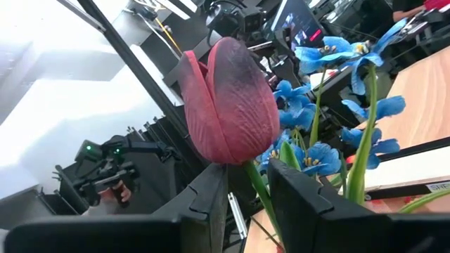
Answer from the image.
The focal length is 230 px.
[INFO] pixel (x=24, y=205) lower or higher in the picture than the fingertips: lower
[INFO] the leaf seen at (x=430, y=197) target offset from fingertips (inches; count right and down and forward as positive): [+6.0, +2.5, +2.2]
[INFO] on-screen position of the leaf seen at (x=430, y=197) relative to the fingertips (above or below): below
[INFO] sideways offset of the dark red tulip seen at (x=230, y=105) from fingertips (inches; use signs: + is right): -0.4
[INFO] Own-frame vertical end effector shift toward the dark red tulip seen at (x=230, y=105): up
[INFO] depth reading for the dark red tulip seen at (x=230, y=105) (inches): 3.6
